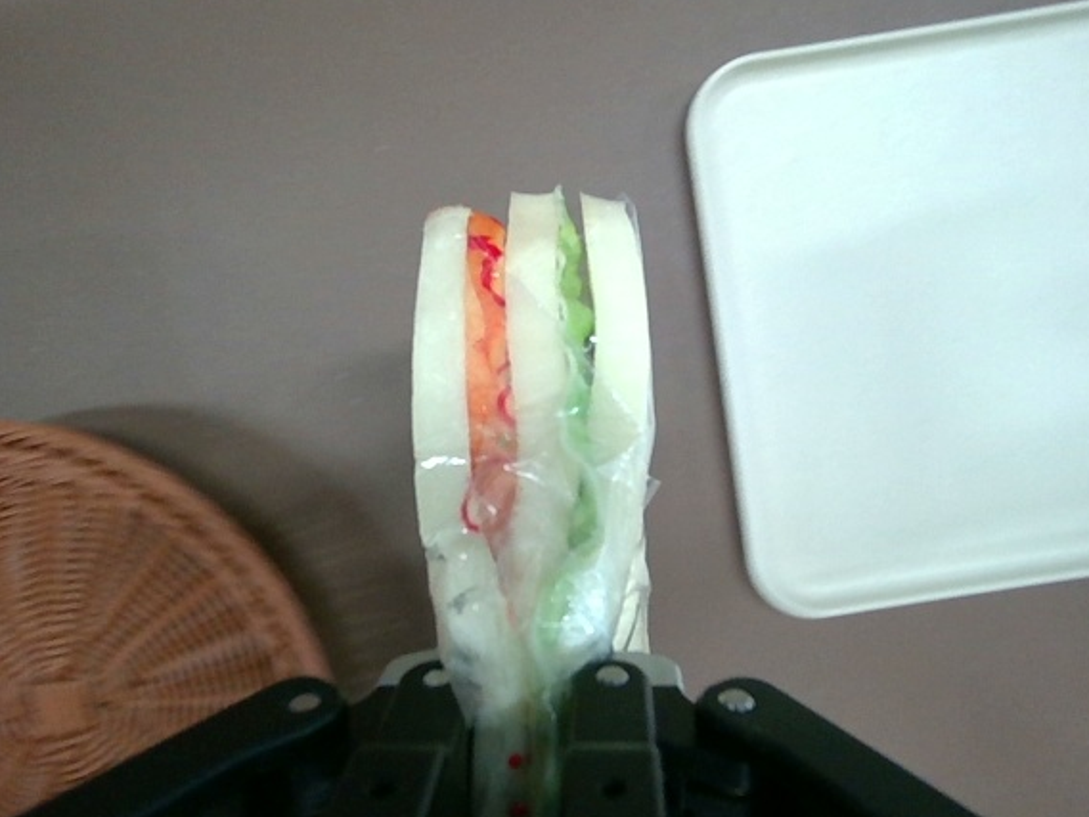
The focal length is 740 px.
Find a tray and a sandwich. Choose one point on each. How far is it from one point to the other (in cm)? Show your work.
Tray: pixel (961, 295), depth: about 35.1 cm
Sandwich: pixel (531, 419), depth: about 14.3 cm
Gap across the image: about 19.0 cm
Depth gap = 35.1 - 14.3 = 20.8 cm
Straight-line distance = sqrt(gap across the image^2 + depth gap^2) = sqrt(19.0^2 + 20.8^2) = 28.2 cm
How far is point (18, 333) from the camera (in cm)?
35.8
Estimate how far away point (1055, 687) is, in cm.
37.1
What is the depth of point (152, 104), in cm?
34.7
